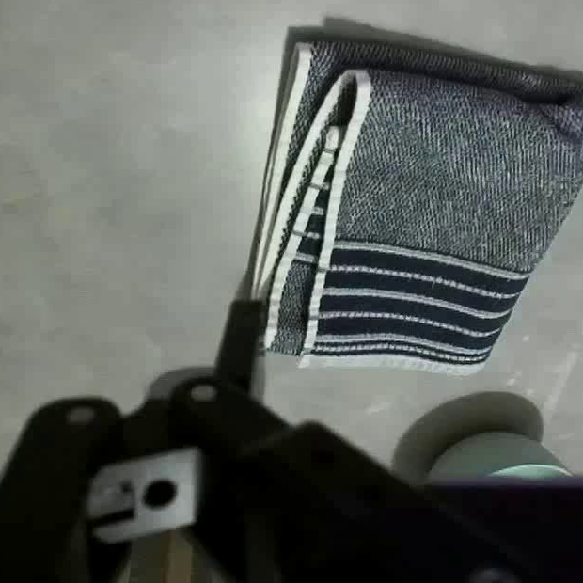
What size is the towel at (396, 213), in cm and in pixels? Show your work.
Real span ≈ 21.1 cm
Endpoints: (263, 191), (551, 239)
Apparent span = √((551 - 263)² + (239 - 191)²) = 292 px
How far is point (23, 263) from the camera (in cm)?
48.7
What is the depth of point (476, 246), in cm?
50.3
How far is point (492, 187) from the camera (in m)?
0.478
